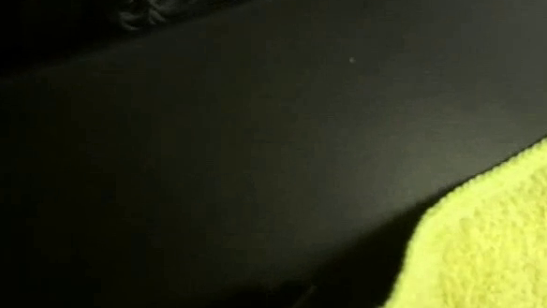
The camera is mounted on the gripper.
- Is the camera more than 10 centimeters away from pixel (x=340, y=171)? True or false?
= True.
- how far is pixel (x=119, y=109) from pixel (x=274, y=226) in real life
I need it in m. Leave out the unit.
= 0.040
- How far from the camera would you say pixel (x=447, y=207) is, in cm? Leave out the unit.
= 16.1
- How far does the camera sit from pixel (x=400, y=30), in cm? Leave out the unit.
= 16.5
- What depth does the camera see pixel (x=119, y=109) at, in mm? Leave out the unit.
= 143
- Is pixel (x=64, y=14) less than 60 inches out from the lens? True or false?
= True.
